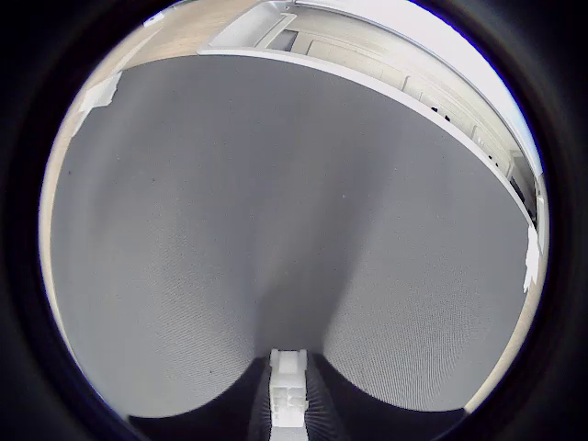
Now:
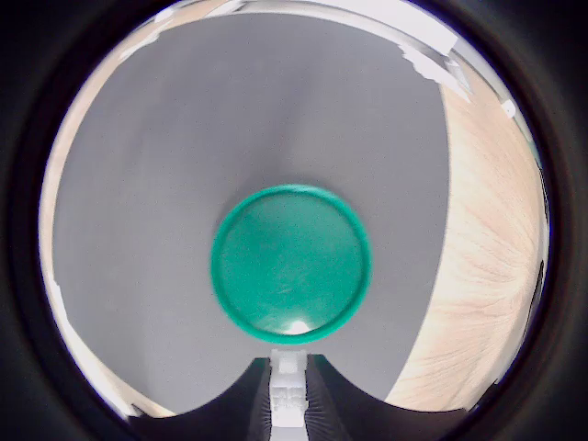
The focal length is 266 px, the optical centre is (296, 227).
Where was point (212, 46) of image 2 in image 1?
[252, 268]
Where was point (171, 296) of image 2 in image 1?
out of view
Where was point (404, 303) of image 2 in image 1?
out of view
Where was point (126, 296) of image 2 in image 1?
out of view
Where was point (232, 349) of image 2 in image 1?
out of view
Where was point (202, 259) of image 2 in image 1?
out of view
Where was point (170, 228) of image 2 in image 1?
out of view
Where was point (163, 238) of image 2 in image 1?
out of view
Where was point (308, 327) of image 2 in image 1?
out of view
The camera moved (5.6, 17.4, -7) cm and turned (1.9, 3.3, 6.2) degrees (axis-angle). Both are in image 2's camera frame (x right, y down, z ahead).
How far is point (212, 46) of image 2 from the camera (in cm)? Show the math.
Same point in image 1: (252, 268)
Lens distortion: too large to triangulate
Estimated depth: about 14.6 cm
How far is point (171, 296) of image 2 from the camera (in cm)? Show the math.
Same point in image 1: out of view, so can't triangulate
Estimated depth: about 13.1 cm
